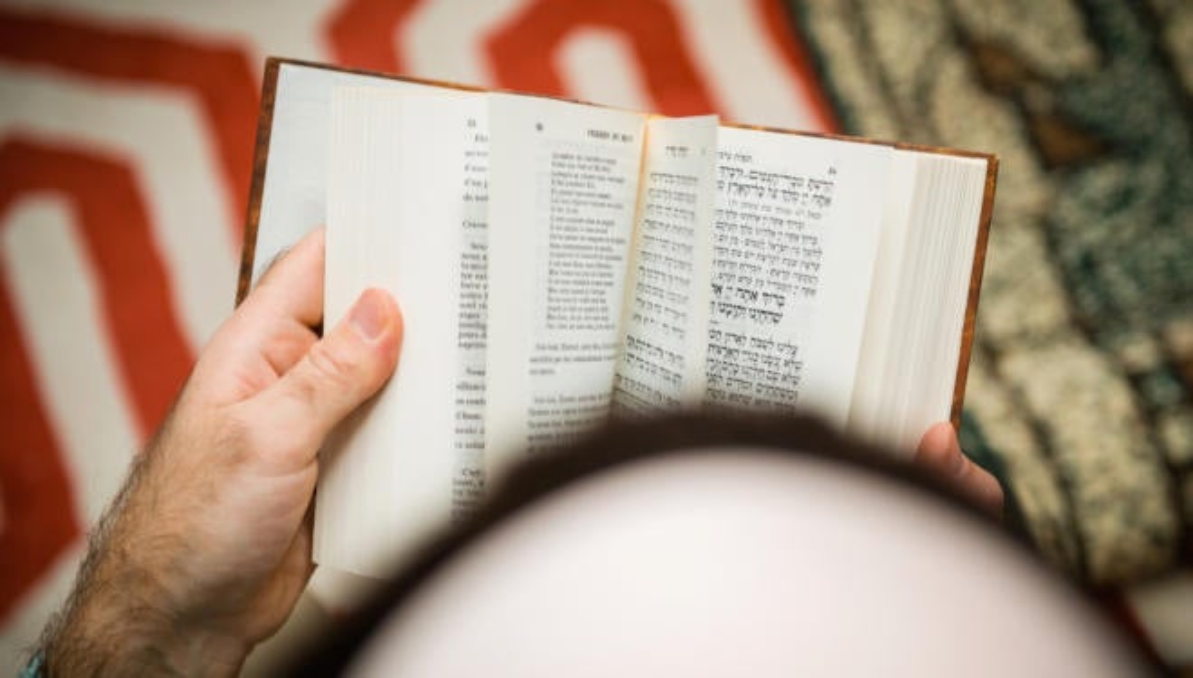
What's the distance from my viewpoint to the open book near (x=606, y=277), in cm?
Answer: It's roughly 24.2 centimeters from the lens.
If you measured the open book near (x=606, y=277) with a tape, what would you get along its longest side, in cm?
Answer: Maybe 21.5 centimeters.
